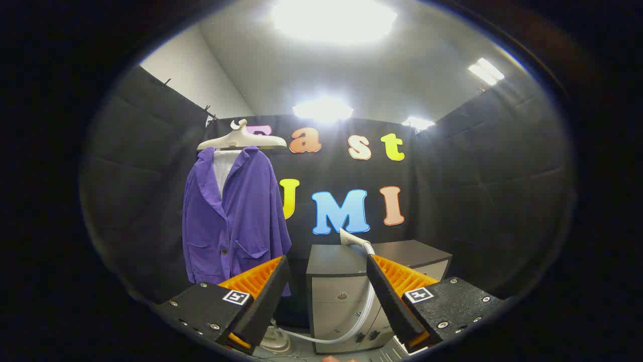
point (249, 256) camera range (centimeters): 40.8
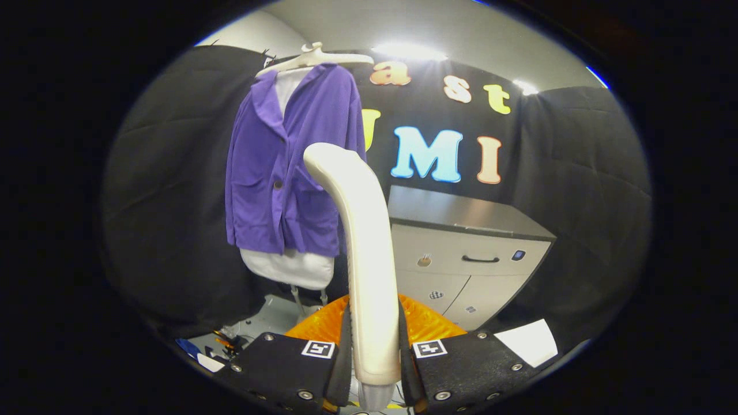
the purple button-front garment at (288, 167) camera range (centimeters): 38.6
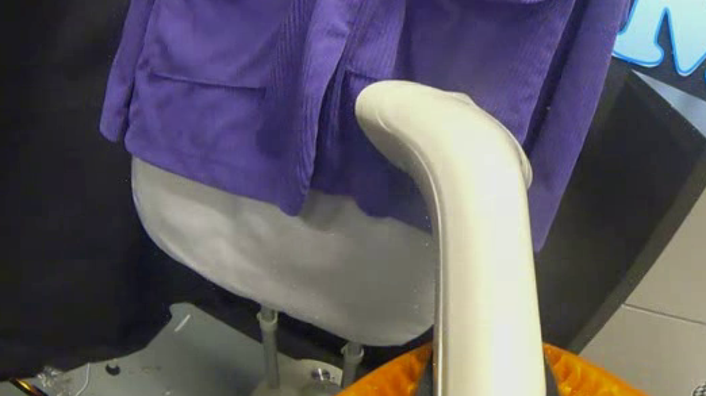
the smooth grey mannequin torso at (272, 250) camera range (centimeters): 34.8
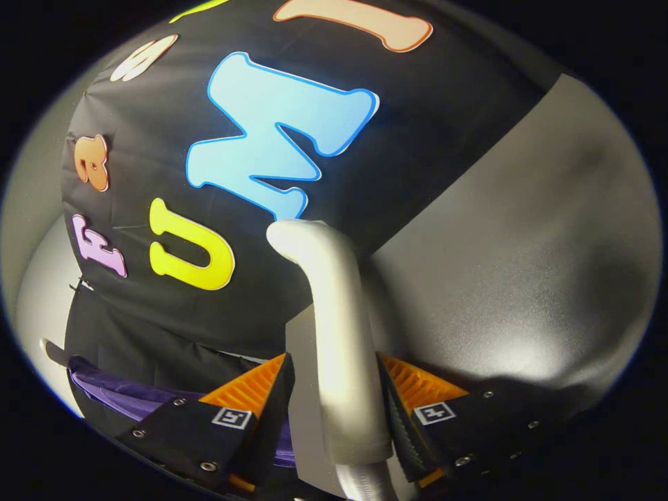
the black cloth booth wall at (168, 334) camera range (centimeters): 81.7
